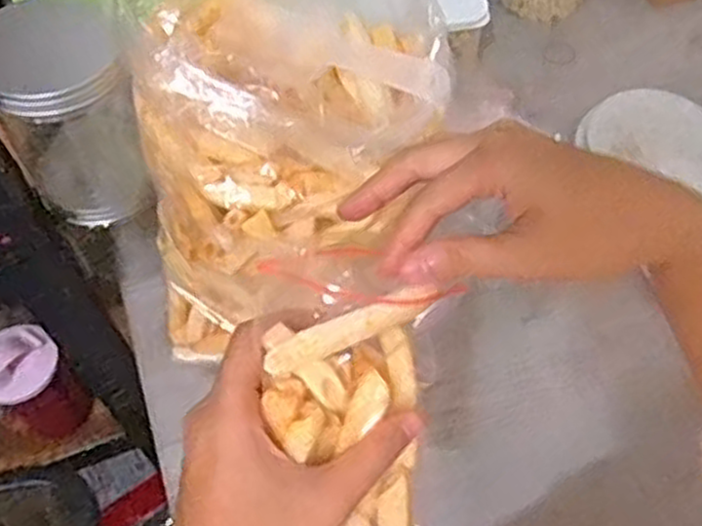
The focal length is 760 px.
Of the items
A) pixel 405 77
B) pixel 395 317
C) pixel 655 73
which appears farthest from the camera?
pixel 655 73

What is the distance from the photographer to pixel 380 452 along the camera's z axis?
32.0 cm

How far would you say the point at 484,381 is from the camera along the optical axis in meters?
0.600

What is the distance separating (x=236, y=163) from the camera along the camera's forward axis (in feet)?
1.366

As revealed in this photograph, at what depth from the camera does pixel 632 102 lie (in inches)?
27.05

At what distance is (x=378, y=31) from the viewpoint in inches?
18.09

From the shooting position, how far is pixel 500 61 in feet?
2.564

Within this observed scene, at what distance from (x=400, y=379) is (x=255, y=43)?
0.244 meters

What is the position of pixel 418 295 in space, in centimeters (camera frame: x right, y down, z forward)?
(2.8, 1.3, 30.8)

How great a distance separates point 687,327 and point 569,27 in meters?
0.548

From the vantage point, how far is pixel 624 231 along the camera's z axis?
0.978ft

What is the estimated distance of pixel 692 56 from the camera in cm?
75.6

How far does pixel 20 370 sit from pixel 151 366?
7.98 inches

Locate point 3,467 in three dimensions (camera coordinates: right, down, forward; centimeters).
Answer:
(-36.1, 21.1, 86.1)

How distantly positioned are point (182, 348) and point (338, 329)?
1.001ft

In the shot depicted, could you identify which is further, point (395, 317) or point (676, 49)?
point (676, 49)

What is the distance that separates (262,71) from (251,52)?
0.015 m

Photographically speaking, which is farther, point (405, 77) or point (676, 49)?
point (676, 49)

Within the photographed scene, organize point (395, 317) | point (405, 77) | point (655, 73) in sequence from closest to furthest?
1. point (395, 317)
2. point (405, 77)
3. point (655, 73)

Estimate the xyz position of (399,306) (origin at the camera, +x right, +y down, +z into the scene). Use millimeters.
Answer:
(20, 17, 308)

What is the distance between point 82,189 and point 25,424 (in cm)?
38.8

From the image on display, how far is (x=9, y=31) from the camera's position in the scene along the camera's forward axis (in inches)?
21.37
